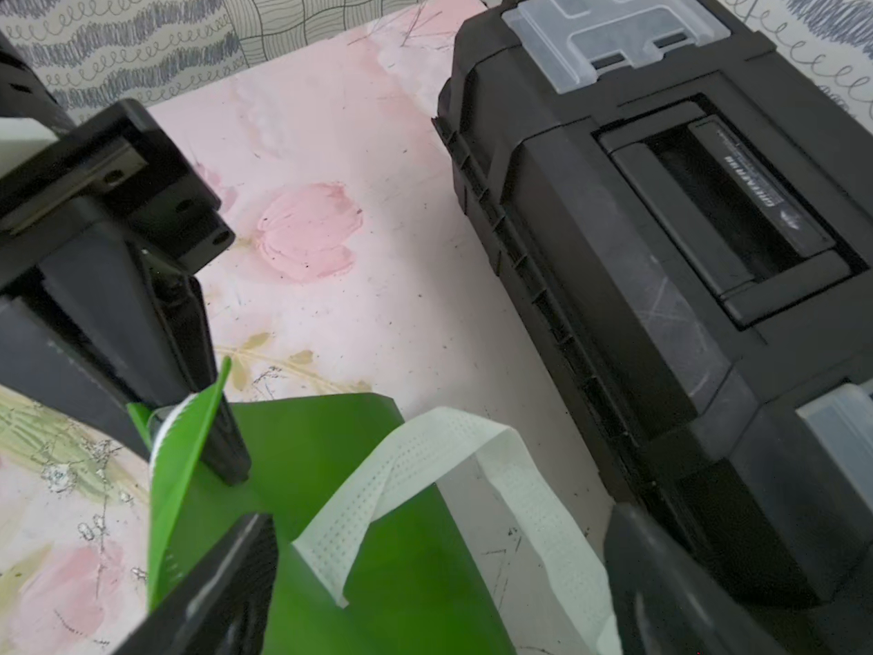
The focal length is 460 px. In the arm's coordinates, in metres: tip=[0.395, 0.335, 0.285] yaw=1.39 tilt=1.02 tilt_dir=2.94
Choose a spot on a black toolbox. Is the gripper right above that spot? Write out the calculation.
Black toolbox: at (734, 268)
Spot straight below the gripper: (426, 565)
Error right in the image ≈ 0.143 m
Error up in the image ≈ 0.112 m
Image right, in the arm's axes = (cos(yaw), sin(yaw)) = (cos(1.39), sin(1.39)) = (0.180, 0.984)
Image up, in the arm's axes = (-sin(yaw), cos(yaw)) = (-0.984, 0.180)
Move = error right × image right + error up × image up = 0.143 × (0.180, 0.984) + 0.112 × (-0.984, 0.180) = (-0.084, 0.161) m
Goal = tip + move = (0.395, 0.335) + (-0.084, 0.161) = (0.311, 0.496) m
Length of the move = √((-0.084)² + 0.161²) = 0.182 m
Lined up (within 0.02 m)? 0.182 ≥ 0.02, so no
